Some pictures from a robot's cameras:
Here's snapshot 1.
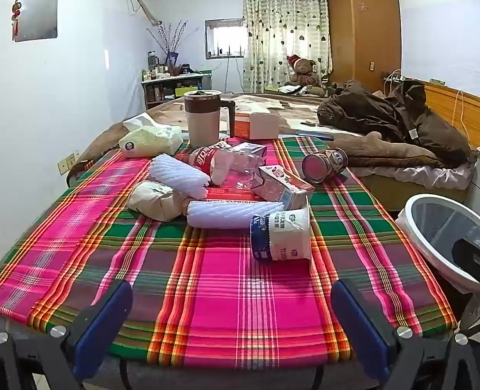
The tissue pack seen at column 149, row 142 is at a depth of 495 millimeters.
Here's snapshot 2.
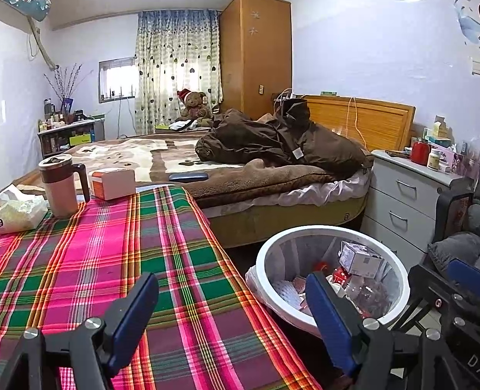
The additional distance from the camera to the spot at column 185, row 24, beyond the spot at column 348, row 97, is 818 millimeters.
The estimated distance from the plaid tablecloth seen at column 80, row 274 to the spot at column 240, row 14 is 2397 millimeters.
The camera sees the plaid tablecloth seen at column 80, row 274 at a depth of 271 millimeters.
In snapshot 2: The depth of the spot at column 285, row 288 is 359 millimeters.
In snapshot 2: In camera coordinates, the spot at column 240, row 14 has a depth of 1784 millimeters.
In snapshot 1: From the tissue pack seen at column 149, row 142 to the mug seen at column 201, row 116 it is 128 millimeters.
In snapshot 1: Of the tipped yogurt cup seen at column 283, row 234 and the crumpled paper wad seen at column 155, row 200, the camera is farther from the crumpled paper wad.
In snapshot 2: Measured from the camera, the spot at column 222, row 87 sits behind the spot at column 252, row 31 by 686 millimeters.
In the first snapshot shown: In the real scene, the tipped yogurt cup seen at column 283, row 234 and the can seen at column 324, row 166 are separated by 191 millimeters, point to point.
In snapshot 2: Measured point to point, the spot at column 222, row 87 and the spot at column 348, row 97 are 1589 millimeters apart.
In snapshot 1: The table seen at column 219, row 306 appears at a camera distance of 187 millimeters.
